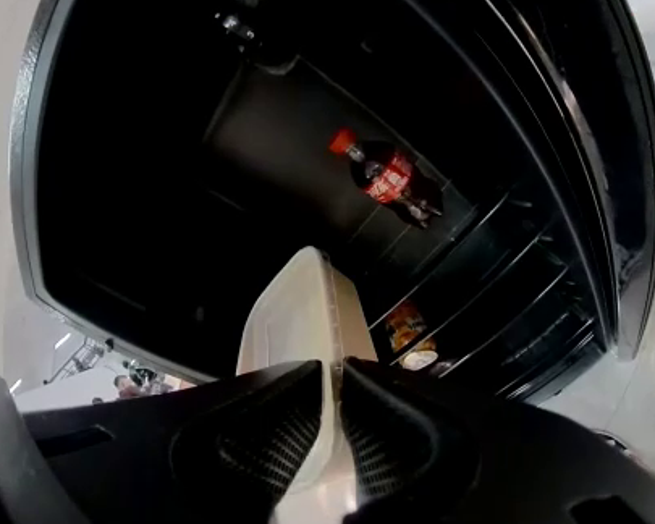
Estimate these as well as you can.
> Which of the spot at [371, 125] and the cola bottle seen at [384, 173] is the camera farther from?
The spot at [371, 125]
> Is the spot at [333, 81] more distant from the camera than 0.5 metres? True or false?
False
